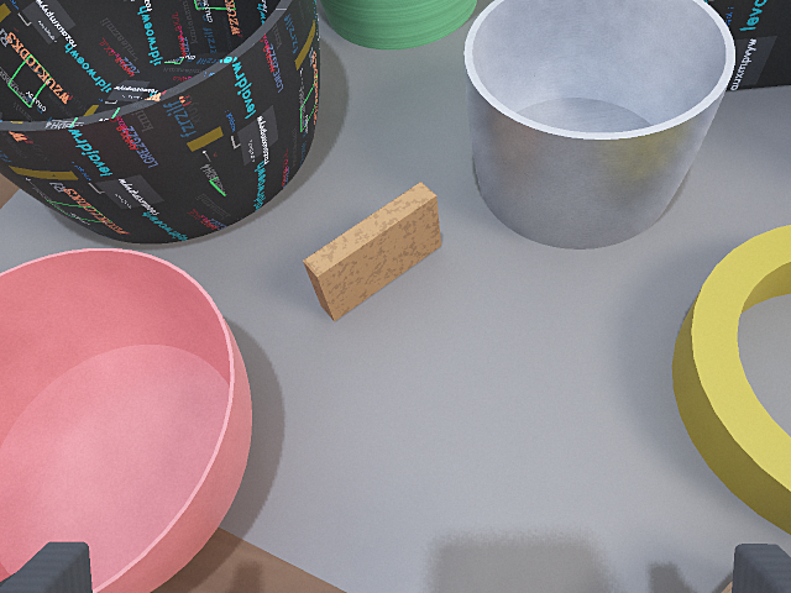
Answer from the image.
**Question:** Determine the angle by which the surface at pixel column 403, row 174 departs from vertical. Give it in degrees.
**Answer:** 90 degrees

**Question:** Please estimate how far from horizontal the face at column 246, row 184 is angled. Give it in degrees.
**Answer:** 76 degrees

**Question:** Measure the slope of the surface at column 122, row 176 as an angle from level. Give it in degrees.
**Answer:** 83 degrees

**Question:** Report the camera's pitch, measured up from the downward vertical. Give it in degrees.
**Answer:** 33 degrees

